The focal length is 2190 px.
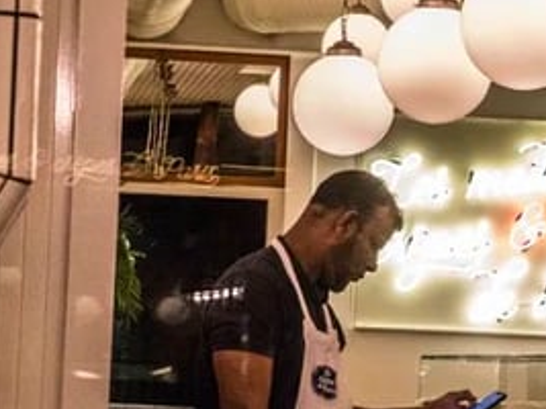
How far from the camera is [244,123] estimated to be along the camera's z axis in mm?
11414

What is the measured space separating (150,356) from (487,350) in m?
1.98

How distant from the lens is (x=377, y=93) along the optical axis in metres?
6.09

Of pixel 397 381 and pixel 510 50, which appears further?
pixel 397 381

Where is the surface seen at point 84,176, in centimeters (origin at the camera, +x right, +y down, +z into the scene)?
(-53, -8, 623)

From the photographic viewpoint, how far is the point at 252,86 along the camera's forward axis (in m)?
11.6

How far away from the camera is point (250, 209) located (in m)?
11.8

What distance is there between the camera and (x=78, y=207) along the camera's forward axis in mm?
6237

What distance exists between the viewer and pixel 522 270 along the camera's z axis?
472 inches

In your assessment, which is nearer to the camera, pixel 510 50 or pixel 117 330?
pixel 510 50

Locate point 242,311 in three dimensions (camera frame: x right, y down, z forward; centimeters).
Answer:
(-6, 23, 462)

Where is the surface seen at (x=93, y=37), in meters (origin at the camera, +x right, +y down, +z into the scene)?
(-0.50, -0.46, 6.21)

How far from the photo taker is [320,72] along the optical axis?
244 inches

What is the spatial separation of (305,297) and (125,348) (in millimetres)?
6562

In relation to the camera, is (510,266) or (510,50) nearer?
(510,50)

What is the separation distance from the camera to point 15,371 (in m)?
6.21

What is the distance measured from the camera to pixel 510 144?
11973mm

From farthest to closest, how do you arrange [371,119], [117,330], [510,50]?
[117,330] → [371,119] → [510,50]

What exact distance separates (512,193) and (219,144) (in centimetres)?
162

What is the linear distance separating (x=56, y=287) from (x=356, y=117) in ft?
3.19

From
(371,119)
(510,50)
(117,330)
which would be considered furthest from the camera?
(117,330)

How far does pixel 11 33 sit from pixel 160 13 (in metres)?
9.36

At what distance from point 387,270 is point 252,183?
0.89 metres
